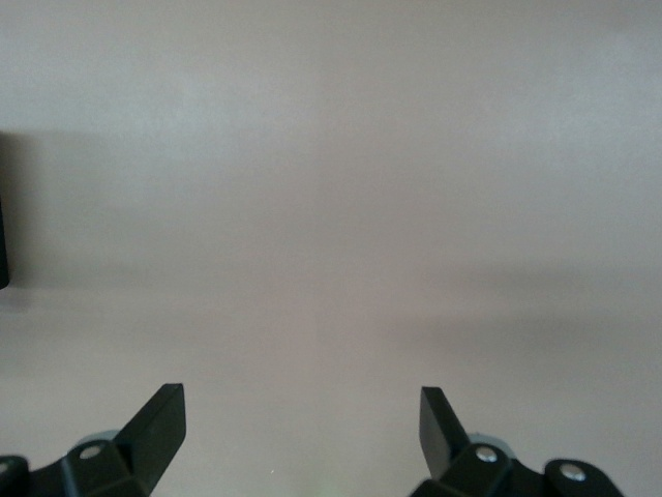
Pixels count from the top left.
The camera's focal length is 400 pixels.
Operator: How much depth separates the surface at 531,72 from the surface at 534,464?
[1] 0.190 meters
[2] 0.096 meters
Robot: [2]
